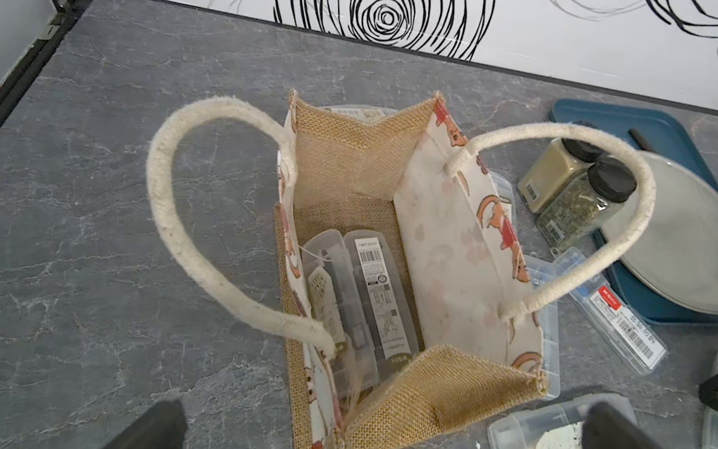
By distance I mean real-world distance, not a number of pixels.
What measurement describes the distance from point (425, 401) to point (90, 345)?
0.26 m

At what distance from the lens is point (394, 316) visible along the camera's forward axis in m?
0.36

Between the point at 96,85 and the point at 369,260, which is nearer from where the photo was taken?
the point at 369,260

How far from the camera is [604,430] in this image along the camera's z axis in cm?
8.7

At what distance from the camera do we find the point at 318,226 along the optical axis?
1.329ft

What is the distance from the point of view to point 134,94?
464 millimetres

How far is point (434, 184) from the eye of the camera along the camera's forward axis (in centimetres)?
35.6

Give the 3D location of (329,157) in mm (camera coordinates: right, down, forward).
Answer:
(-23, -52, 333)

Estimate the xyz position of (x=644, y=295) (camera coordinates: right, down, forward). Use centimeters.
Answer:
(31.0, 7.1, 43.9)

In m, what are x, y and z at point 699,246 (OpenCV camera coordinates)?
(0.409, 0.024, 0.475)

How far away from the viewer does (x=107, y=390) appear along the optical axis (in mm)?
331

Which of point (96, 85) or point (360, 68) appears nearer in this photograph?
point (96, 85)

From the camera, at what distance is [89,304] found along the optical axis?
1.172ft

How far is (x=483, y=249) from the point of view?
1.015 feet

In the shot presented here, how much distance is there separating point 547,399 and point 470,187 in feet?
0.65

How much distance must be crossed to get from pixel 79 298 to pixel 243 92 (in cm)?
25.9

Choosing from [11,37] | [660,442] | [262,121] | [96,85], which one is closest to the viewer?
[262,121]

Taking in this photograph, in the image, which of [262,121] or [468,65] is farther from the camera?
[468,65]

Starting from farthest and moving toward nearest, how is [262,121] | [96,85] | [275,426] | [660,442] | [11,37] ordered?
[11,37] > [96,85] > [660,442] > [275,426] > [262,121]

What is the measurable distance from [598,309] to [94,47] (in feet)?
2.02

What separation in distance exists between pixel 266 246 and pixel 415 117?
18.3 centimetres

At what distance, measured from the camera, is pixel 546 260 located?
1.459ft

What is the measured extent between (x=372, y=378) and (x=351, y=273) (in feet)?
0.26
